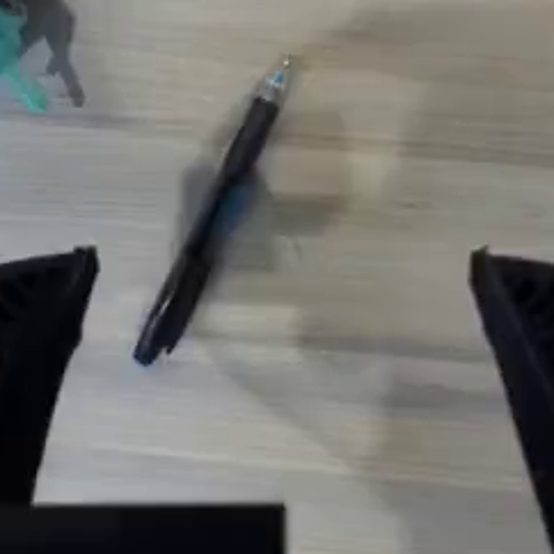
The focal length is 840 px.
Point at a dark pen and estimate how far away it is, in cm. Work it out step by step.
Location: (223, 209)
Edge pixels: (148, 363), (292, 59)
Size in pixels = √((292 - 148)² + (363 - 59)²) = 336 px
Physical size ≈ 14.7 cm
Depth = focal length × physical size / size in pixels = 840 × 14.7 / 336 = 36.8 cm
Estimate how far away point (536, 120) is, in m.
0.36
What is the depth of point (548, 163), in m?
0.36
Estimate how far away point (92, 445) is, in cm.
38.3
